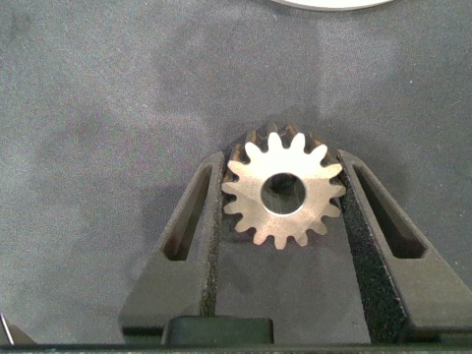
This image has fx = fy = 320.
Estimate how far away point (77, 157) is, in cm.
13.0
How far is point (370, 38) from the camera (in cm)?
11.2
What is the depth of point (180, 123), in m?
0.124
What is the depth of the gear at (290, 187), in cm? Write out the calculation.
True size ≈ 3.7 cm
Edges: (228, 173), (332, 198)
Apparent size = sqrt((332 - 228)^2 + (198 - 173)^2) = 107 px
Depth = focal length * true size / apparent size = 320 * 3.7 / 107 = 11.1 cm
